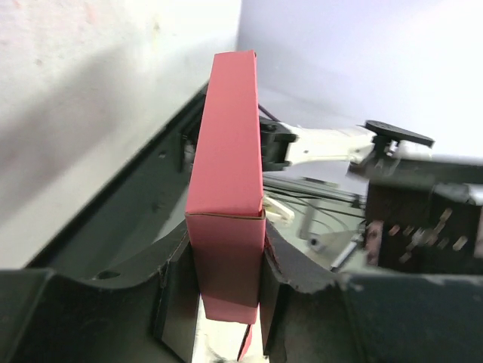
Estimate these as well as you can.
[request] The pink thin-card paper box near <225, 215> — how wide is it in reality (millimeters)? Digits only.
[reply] 25
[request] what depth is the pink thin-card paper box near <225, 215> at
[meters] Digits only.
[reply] 0.094
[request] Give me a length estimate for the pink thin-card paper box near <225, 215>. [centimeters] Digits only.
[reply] 14.8
